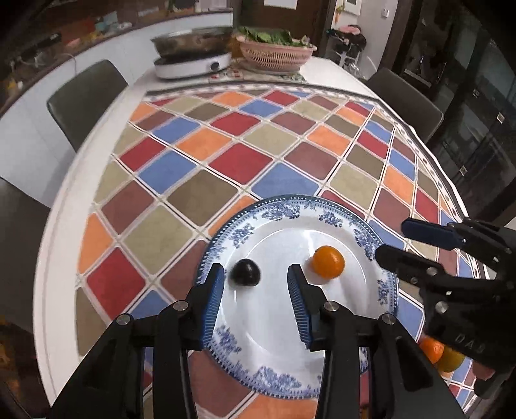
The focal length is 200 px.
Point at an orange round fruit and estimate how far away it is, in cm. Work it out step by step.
Pixel: (328, 262)
Endpoints: (317, 275), (338, 250)
Size in the image = √((338 - 317)² + (275 - 250)²) = 33 px
True size ≈ 3.2 cm
Distance = focal length × true size / size in the image = 200 × 3.2 / 33 = 19.4 cm
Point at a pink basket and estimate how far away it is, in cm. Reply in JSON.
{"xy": [277, 55], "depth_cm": 39.8}
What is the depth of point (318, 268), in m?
0.183
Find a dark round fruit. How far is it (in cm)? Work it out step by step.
Pixel: (246, 272)
Endpoints: (233, 266), (259, 281)
Size in the image = √((259 - 233)² + (281 - 266)²) = 30 px
True size ≈ 2.8 cm
Distance = focal length × true size / size in the image = 200 × 2.8 / 30 = 18.7 cm
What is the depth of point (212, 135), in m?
0.302
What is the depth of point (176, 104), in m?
0.361
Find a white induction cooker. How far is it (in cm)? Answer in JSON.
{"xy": [193, 66], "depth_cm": 40.2}
